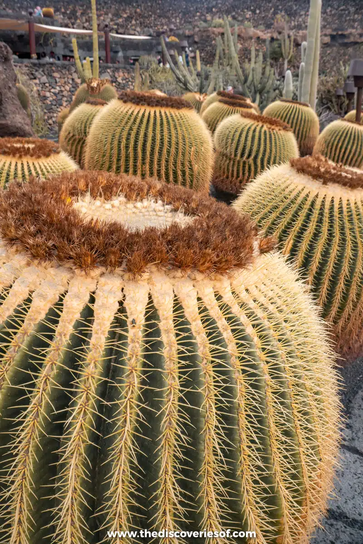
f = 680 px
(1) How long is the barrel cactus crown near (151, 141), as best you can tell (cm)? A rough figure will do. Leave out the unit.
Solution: 70
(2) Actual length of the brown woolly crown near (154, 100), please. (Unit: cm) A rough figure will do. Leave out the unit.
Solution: 42
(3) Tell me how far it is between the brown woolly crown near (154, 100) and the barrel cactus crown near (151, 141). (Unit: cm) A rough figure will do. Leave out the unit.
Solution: 25
